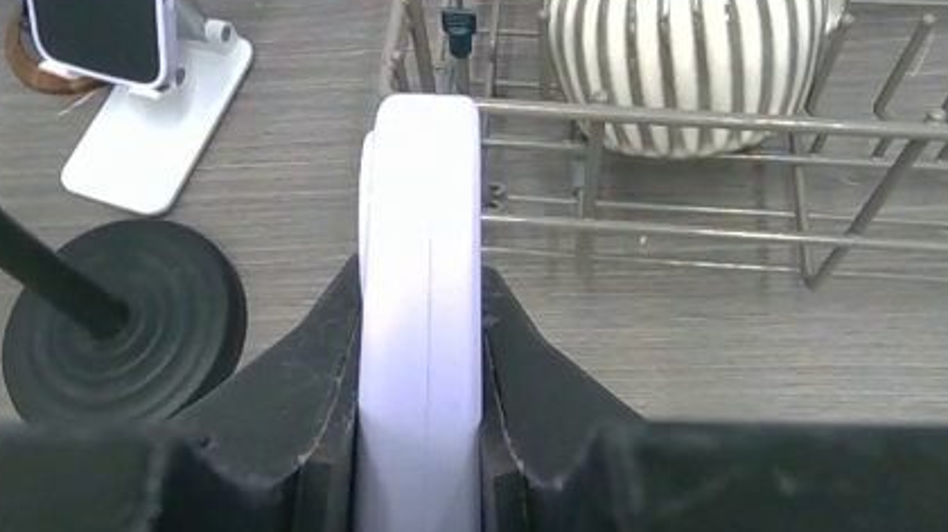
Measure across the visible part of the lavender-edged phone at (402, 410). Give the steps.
True size ≈ 1.2 cm
Endpoints: (357, 410), (481, 410)
Size in pixels = 481 - 357 = 124 px
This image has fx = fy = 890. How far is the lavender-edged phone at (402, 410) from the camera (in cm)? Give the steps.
Depth = focal length × true size / size in pixels = 890 × 1.2 / 124 = 8.6 cm
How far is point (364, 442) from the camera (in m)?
0.08
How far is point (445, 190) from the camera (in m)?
0.10
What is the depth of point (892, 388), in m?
0.35
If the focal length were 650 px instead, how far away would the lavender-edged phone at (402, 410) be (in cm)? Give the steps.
Depth = focal length × true size / size in pixels = 650 × 1.2 / 124 = 6.3 cm
